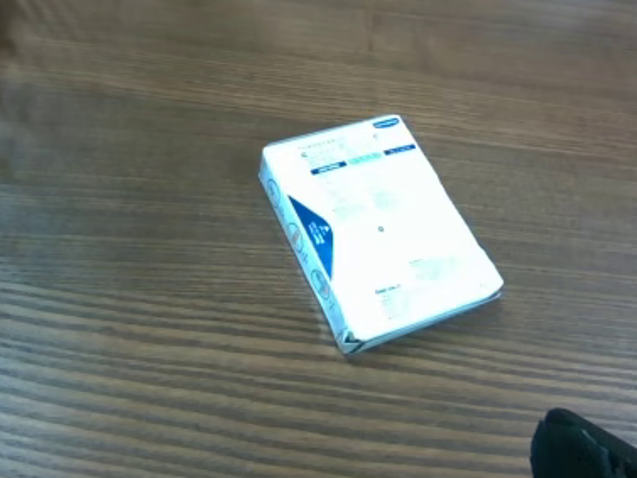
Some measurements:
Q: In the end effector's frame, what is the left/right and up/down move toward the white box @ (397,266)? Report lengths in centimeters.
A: Move 6.5 centimeters right and 4.5 centimeters down.
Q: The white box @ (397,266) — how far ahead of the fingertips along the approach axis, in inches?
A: 5.9 inches ahead.
